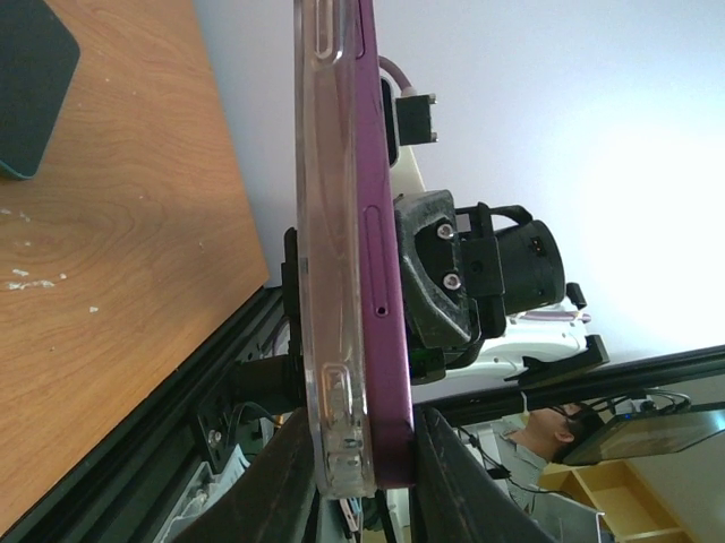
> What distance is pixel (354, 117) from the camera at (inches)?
3.4 inches
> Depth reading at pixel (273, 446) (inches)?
2.9 inches
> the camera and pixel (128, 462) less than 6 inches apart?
no
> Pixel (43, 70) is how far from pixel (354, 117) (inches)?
12.1 inches
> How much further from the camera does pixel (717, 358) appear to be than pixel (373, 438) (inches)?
24.5 inches
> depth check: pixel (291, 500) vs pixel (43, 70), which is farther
pixel (43, 70)
